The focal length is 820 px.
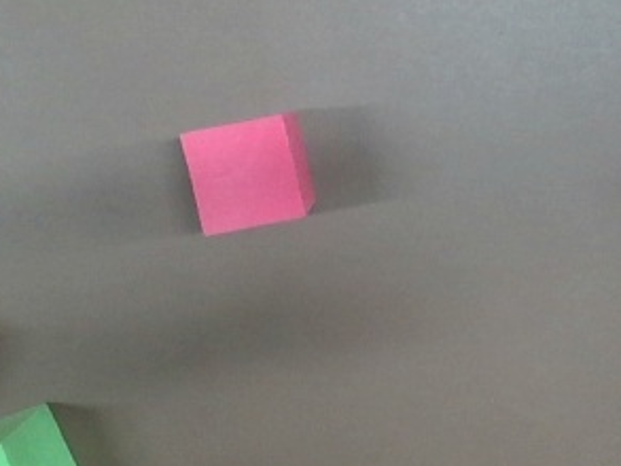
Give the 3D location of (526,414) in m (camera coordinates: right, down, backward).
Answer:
(0.142, 0.119, -0.534)

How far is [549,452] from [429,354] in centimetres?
10.5

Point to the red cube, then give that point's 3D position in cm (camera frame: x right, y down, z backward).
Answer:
(246, 174), at (-3.4, -3.3, -46.3)

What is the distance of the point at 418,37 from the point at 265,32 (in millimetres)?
94

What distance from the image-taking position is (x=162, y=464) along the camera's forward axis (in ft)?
1.867

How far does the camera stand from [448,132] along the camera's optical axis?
50.6 centimetres

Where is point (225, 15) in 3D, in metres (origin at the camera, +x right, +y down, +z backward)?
(-0.051, -0.134, -0.509)

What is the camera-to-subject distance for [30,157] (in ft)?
1.772

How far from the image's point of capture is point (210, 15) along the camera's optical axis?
0.510 metres

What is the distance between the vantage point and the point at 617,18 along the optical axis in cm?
48.0

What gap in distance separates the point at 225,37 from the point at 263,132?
0.089 m

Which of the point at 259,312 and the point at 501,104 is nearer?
the point at 501,104

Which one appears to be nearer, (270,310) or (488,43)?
(488,43)

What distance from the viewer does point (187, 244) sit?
539 millimetres

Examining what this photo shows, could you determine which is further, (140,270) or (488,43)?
(140,270)

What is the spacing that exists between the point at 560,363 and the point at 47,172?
351 mm

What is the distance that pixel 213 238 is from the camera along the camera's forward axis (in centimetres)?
53.6

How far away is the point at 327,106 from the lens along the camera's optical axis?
512mm
